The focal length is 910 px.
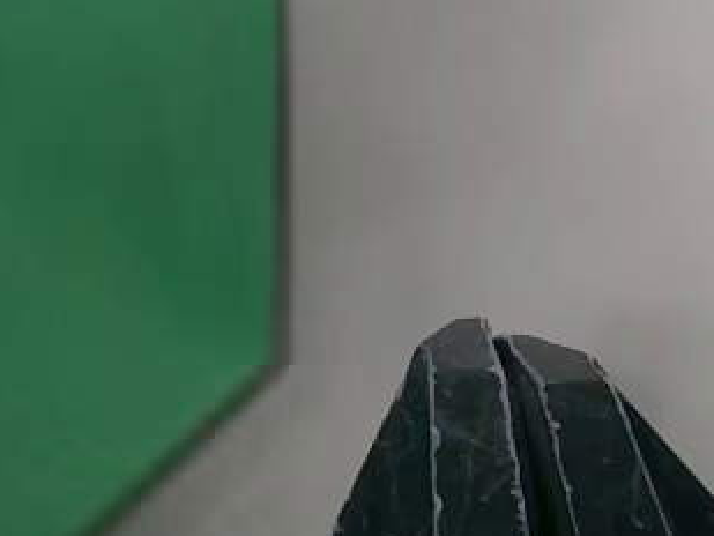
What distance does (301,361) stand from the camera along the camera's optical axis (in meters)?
0.12

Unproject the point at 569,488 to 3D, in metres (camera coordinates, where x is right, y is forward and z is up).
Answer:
(0.015, 0.063, -0.016)

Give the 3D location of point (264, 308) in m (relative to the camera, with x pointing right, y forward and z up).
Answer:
(-0.013, 0.127, -0.006)

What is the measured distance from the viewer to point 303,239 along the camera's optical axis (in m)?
0.13

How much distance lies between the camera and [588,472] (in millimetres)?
65

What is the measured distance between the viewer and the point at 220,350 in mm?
124

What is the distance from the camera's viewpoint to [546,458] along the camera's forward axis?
0.07 metres

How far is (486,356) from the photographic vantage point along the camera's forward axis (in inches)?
3.12

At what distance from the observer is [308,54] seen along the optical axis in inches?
5.72

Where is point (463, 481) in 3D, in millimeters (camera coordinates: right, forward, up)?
(8, 64, -15)

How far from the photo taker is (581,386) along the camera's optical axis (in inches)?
2.89

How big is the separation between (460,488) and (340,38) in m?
0.10

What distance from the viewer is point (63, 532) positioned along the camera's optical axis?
0.11 meters
